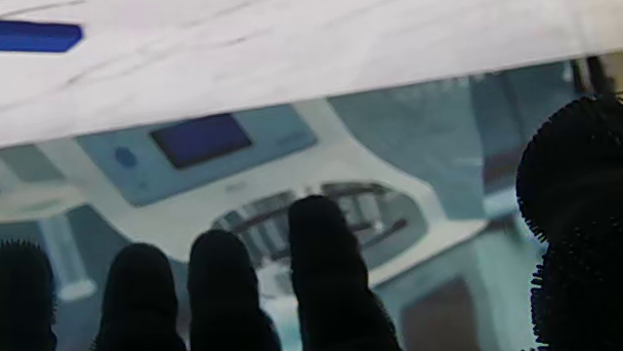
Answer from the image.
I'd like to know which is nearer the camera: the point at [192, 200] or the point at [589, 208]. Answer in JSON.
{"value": "point at [589, 208]"}
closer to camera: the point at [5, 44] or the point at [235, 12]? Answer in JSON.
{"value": "point at [5, 44]"}
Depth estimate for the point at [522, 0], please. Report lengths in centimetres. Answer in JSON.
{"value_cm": 37.7}
